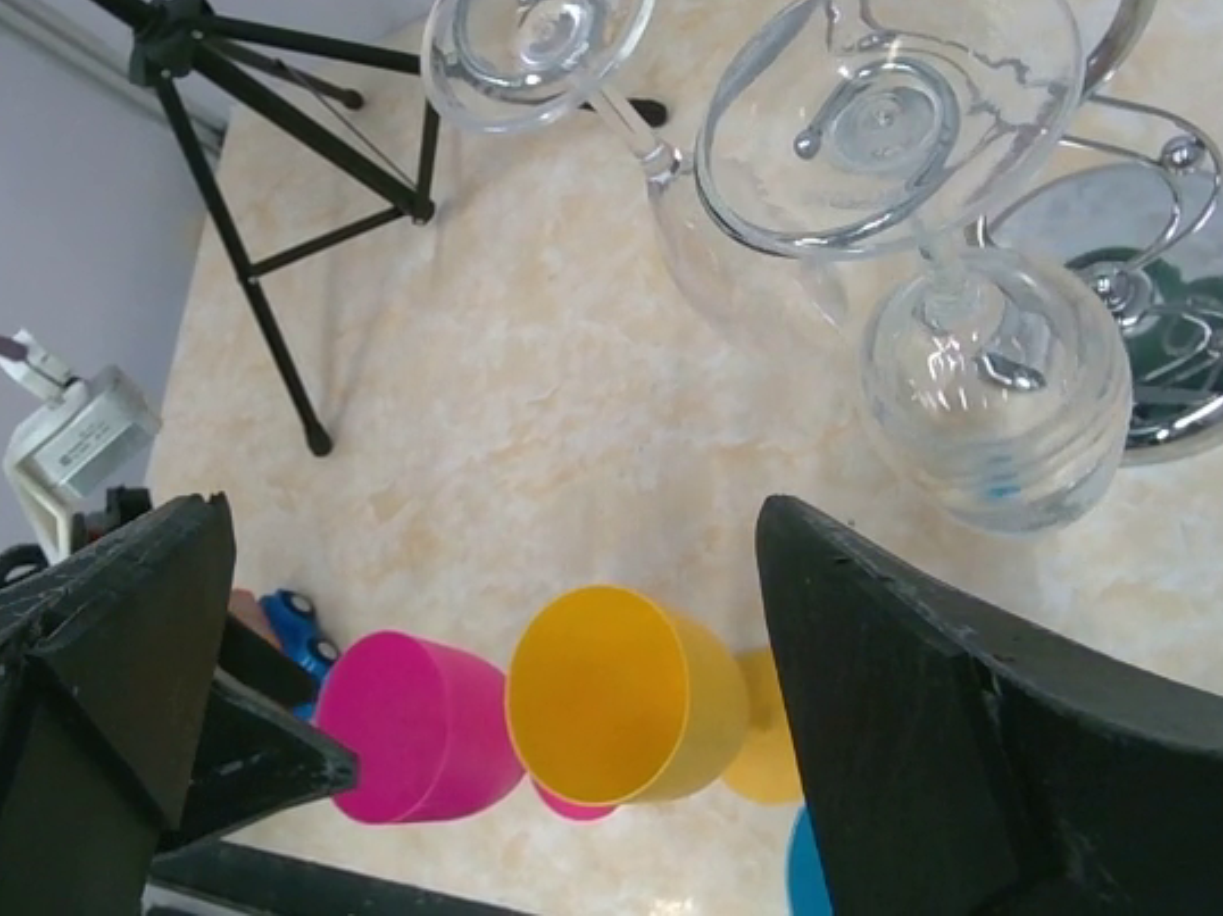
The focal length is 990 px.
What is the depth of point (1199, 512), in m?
0.418
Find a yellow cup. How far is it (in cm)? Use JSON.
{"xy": [628, 712], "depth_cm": 40.5}
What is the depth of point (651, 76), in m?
0.693
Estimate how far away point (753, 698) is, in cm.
49.9
